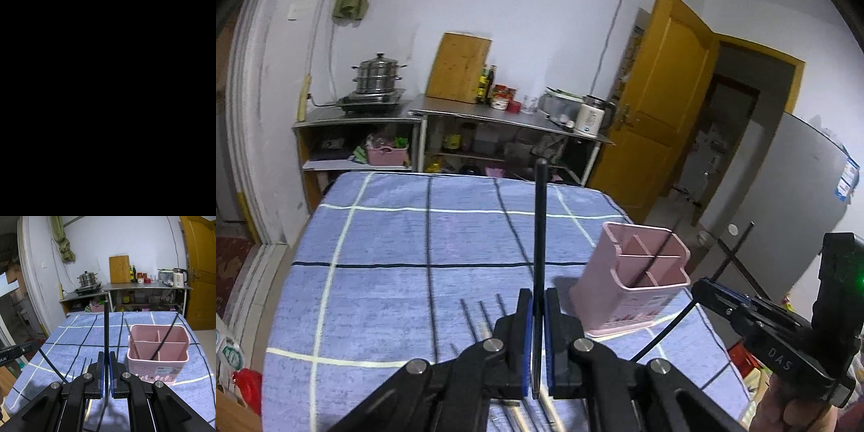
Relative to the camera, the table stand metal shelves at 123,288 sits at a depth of 119.4 cm.
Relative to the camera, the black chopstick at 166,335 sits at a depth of 20.8 cm.
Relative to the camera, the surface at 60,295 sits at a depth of 141.0 cm.
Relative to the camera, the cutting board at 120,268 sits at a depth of 143.2 cm.
